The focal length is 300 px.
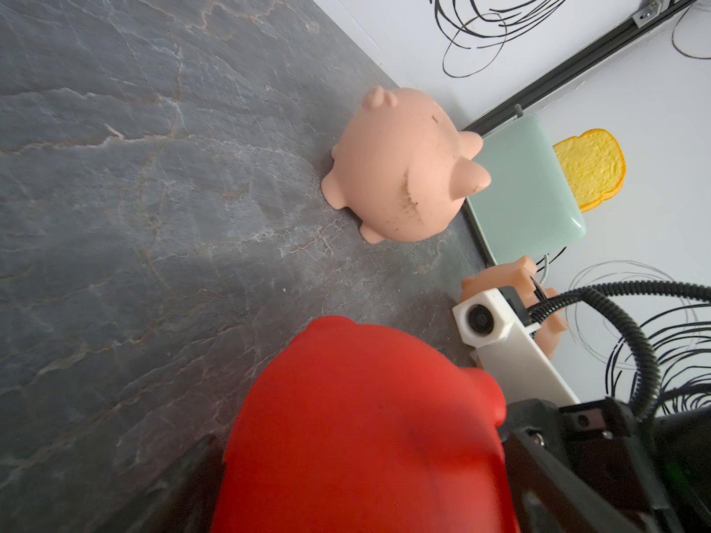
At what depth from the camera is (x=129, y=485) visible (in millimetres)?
104

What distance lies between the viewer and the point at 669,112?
0.555m

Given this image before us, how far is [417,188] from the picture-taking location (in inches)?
8.42

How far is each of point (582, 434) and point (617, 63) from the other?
2.524ft

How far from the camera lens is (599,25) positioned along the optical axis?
573 millimetres

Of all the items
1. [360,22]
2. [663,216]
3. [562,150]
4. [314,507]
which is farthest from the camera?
[663,216]

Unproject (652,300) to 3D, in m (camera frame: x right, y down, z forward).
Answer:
(0.570, 0.061, 0.560)

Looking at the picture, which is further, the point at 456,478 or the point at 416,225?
the point at 416,225

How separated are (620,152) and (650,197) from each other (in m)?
0.198

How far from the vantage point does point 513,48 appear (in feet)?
1.874

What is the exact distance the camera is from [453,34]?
510mm

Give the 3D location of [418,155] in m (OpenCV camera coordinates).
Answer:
(0.043, -0.072, 0.206)

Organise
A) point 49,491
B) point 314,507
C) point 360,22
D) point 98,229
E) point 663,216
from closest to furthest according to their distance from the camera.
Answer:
point 314,507
point 49,491
point 98,229
point 360,22
point 663,216

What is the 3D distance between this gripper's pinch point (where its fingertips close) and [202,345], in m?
0.085

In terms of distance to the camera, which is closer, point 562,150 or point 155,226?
point 155,226

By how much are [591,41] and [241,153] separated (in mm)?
783

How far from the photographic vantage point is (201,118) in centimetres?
18.0

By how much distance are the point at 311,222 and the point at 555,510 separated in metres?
0.194

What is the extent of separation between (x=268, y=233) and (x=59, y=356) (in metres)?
0.109

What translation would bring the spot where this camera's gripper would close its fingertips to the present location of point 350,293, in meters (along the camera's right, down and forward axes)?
(-0.006, -0.032, 0.137)

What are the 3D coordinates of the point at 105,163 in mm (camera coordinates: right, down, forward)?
(-109, -42, 133)

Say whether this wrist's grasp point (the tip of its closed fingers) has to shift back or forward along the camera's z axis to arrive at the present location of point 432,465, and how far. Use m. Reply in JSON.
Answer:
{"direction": "back", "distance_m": 0.018}

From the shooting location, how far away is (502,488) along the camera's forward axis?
0.271 feet

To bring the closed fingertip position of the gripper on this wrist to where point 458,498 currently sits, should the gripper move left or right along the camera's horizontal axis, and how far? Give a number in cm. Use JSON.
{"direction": "right", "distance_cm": 2.4}

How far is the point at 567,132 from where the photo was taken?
650 mm

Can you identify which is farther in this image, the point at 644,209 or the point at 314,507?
the point at 644,209

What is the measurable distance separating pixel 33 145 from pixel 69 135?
0.013 m
